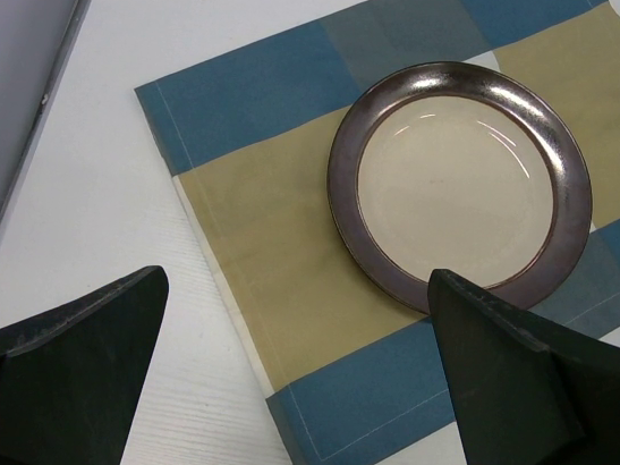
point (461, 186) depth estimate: 38.0 cm
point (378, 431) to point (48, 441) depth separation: 25.8 cm
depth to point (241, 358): 35.0 cm
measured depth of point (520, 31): 42.3 cm
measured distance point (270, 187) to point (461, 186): 16.5 cm
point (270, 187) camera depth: 37.7 cm
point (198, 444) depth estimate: 33.7 cm
